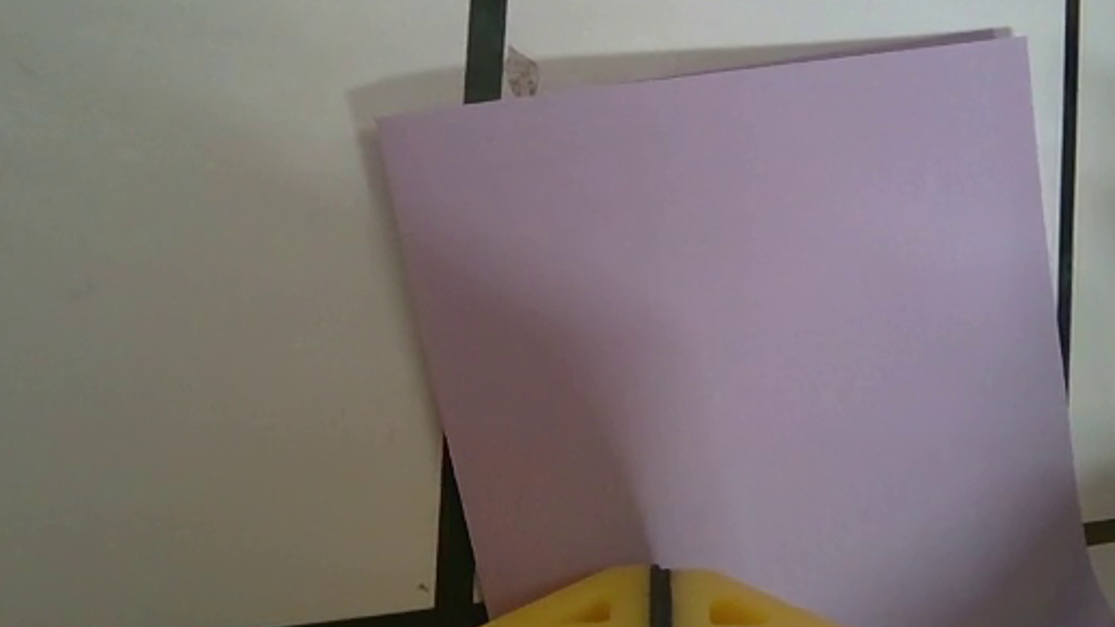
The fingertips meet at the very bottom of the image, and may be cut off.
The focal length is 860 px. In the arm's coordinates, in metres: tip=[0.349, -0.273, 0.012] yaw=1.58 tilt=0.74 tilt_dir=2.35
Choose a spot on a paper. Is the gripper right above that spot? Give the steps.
Paper: at (735, 316)
Where the gripper would land: (646, 605)
Error right in the image: about 0.012 m
Error up in the image: about 0.033 m
Image right, in the arm's axes = (cos(yaw), sin(yaw)) = (cos(1.58), sin(1.58)) = (-0.009, 1.000)
Image up, in the arm's axes = (-sin(yaw), cos(yaw)) = (-1.000, -0.009)
Move = error right * image right + error up * image up = 0.012 * (-0.009, 1.000) + 0.033 * (-1.000, -0.009) = (-0.033, 0.012) m
Goal = tip + move = (0.349, -0.273) + (-0.033, 0.012) = (0.316, -0.261) m
Length of the move = sqrt((-0.033)^2 + 0.012^2) = 0.035 m
Lined up (within 0.02 m)? 0.035 >= 0.02, so no
